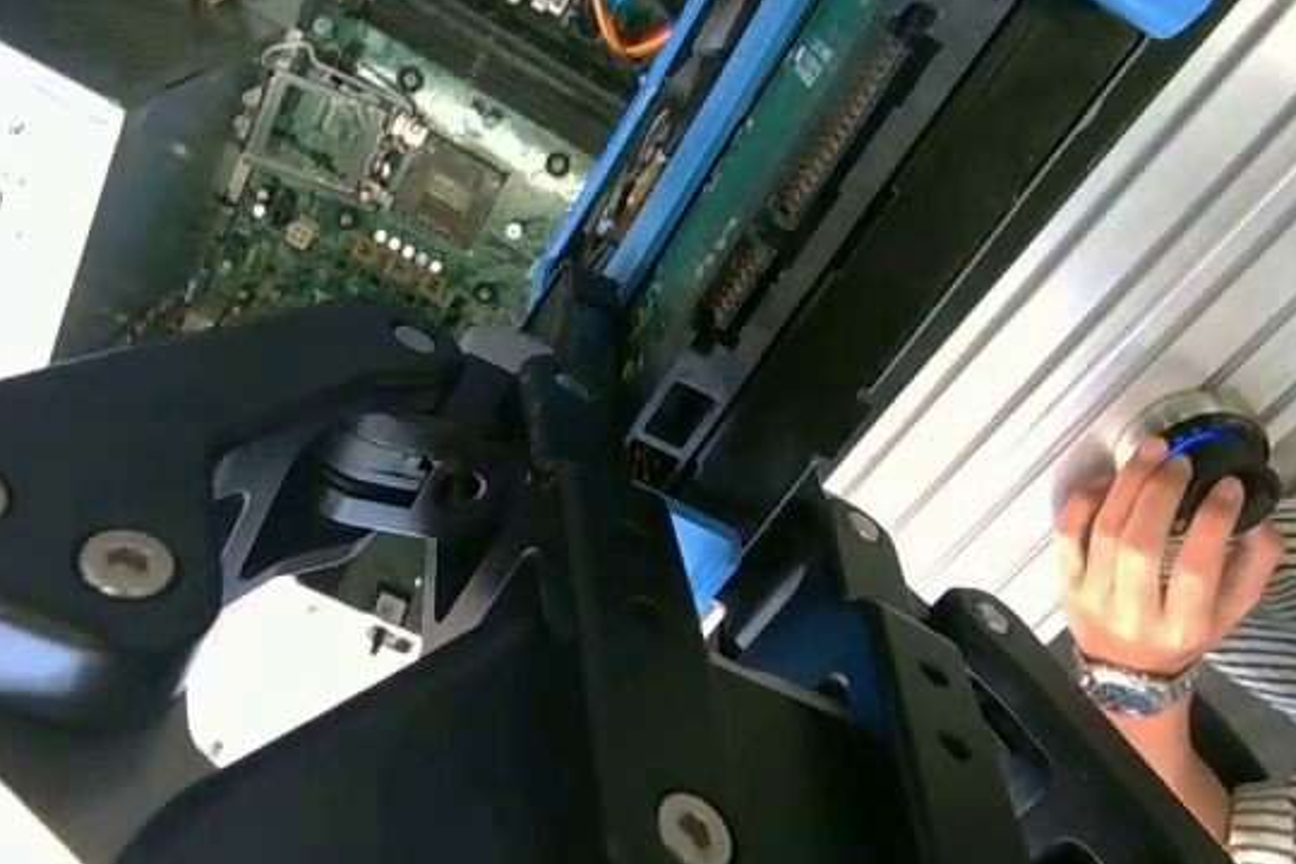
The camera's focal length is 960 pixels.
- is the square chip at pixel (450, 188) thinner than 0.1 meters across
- yes
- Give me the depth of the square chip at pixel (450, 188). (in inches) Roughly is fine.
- 18 inches
